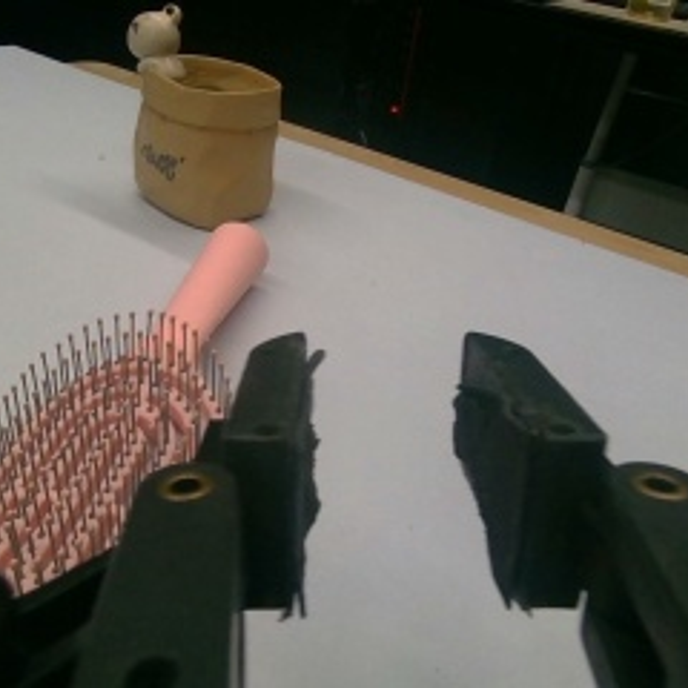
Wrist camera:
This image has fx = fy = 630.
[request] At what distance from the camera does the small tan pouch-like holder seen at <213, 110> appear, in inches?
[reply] 12.4in from the camera.
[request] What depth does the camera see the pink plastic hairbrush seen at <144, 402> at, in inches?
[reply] 8.0in, roughly.
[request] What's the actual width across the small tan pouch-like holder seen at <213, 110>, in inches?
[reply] 3.0in
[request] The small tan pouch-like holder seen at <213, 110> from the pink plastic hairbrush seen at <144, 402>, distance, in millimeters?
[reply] 177mm
